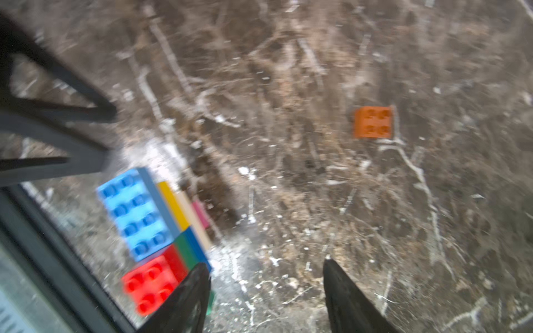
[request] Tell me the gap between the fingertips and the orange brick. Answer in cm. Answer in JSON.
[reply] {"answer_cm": 19.0}
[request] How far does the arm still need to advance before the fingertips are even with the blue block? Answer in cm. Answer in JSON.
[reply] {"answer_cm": 5.0}
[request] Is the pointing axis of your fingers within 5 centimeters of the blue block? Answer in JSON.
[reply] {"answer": false}
